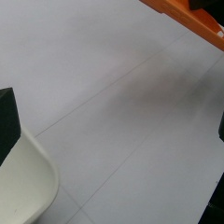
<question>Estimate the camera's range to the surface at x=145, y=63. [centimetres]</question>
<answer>It's roughly 36.0 centimetres from the lens.</answer>
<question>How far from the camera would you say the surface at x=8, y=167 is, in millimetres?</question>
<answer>Maybe 204 millimetres.</answer>
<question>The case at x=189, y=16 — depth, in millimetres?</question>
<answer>207 millimetres, roughly.</answer>
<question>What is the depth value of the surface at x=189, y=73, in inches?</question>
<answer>It's 15.1 inches away.</answer>
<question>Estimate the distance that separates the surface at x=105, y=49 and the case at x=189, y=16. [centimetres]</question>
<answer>That's roughly 16.7 centimetres.</answer>
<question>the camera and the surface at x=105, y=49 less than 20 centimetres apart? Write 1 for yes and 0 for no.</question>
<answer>0</answer>
